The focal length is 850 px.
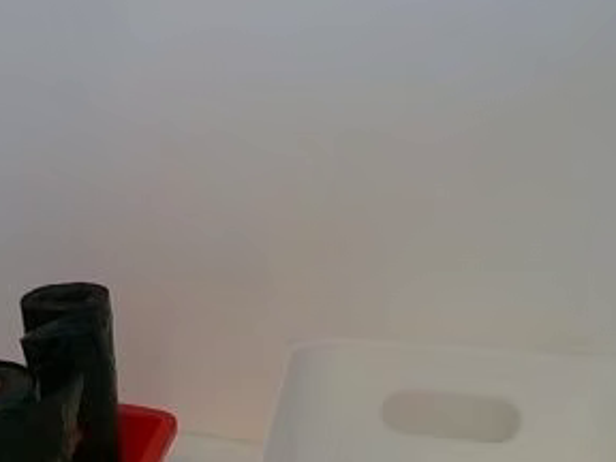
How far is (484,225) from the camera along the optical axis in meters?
0.545

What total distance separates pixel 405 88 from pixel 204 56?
12.3 centimetres

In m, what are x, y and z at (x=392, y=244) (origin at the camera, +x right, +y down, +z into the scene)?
(0.052, 0.010, 0.555)

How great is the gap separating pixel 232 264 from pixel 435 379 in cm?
15.4

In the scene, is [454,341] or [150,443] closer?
[150,443]

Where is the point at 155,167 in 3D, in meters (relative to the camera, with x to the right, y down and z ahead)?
(-0.102, -0.042, 0.556)

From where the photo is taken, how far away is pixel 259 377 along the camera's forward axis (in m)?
0.596

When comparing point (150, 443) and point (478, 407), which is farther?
point (478, 407)

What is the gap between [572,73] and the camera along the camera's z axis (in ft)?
1.687

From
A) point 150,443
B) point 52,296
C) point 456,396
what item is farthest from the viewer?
point 456,396

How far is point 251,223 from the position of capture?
56.1 centimetres

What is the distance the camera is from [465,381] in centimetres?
50.8

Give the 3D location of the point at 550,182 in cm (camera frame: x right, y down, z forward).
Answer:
(14.0, -2.7, 53.3)

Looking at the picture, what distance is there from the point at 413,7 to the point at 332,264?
164 millimetres

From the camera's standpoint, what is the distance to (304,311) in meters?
0.575

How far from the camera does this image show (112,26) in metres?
0.533

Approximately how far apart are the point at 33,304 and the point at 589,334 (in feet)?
1.130

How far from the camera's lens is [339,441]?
0.520m

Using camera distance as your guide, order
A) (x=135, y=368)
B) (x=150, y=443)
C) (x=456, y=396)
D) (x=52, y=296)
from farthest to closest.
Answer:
(x=135, y=368), (x=456, y=396), (x=150, y=443), (x=52, y=296)

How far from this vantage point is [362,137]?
0.537 m

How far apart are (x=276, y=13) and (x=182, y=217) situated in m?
0.143

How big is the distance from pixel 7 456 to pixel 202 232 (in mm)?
266

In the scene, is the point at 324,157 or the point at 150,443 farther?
the point at 324,157
